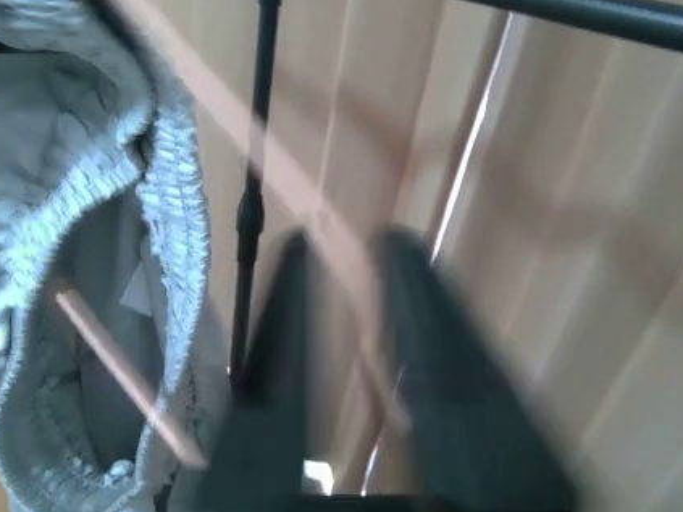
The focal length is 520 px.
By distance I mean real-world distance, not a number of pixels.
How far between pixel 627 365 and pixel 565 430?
141 millimetres

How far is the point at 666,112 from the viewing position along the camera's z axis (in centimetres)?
46.3

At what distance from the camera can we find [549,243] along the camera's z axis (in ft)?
1.903

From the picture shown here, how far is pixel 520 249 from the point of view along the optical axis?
606 millimetres

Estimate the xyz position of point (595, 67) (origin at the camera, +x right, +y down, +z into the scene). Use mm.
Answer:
(225, -168, 477)

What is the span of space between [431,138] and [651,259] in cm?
25.6

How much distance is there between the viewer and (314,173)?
28.89 inches

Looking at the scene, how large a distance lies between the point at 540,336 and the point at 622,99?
0.288 meters

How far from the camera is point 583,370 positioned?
628mm

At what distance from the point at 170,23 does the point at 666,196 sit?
685mm

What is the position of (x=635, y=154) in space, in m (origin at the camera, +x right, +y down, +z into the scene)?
(0.268, -0.093, 0.492)

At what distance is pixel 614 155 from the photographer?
0.501 metres

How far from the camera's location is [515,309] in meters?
0.645

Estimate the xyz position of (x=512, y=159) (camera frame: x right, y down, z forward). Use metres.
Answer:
(0.179, -0.102, 0.562)

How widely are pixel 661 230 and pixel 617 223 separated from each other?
0.037 m

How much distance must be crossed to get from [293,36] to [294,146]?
0.475 ft

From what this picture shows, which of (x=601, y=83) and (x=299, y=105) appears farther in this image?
(x=299, y=105)

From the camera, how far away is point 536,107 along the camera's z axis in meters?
0.523

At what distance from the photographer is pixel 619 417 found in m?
0.628
